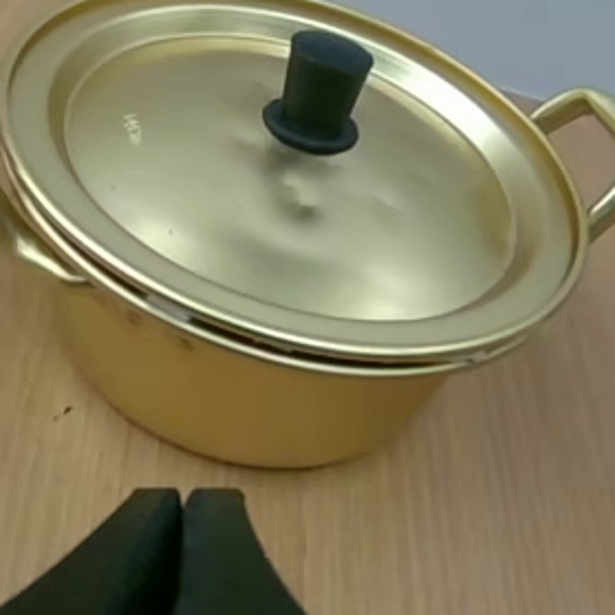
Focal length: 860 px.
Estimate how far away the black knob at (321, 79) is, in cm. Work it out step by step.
Actual span ≈ 3.2 cm
Edge pixels: (303, 151), (333, 34)
Span in pixels = √((333 - 303)² + (151 - 34)²) = 121 px
Depth = focal length · actual span / span in pixels = 860 · 3.2 / 121 = 22.7 cm
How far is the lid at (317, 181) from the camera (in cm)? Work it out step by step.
Actual span ≈ 16.1 cm
Edge pixels: (13, 60), (570, 282)
Span in pixels = √((570 - 13)² + (282 - 60)²) = 600 px
Depth = focal length · actual span / span in pixels = 860 · 16.1 / 600 = 23.1 cm
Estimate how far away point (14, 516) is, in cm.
21.6
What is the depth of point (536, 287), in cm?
22.4
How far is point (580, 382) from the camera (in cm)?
31.2
